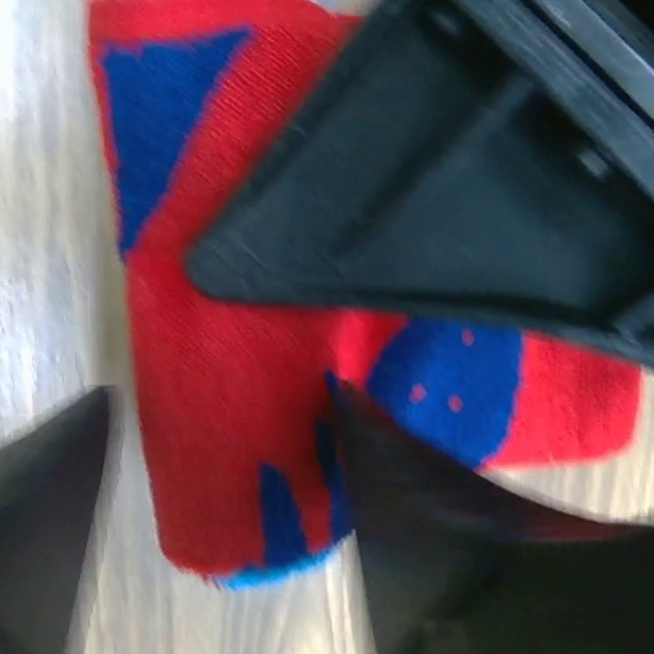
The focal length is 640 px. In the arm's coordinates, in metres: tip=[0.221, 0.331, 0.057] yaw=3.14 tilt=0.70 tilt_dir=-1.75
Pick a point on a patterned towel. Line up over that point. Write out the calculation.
Patterned towel: at (226, 358)
Going straight down, the gripper lands at: (222, 396)
Offset right in the image ≈ 0.001 m
Offset up in the image ≈ 0.009 m
Image right, in the arm's axes = (cos(yaw), sin(yaw)) = (cos(3.14), sin(3.14)) = (-1.000, 0.002)
Image up, in the arm's axes = (-sin(yaw), cos(yaw)) = (-0.002, -1.000)
Move = offset right × image right + offset up × image up = 0.001 × (-1.000, 0.002) + 0.009 × (-0.002, -1.000) = (-0.001, -0.009) m
New position = tip + move = (0.221, 0.331) + (-0.001, -0.009) = (0.220, 0.322) m
Length of the move = √((-0.001)² + (-0.009)²) = 0.009 m
Lined up before moving (within 0.02 m)? 0.009 < 0.02, so yes
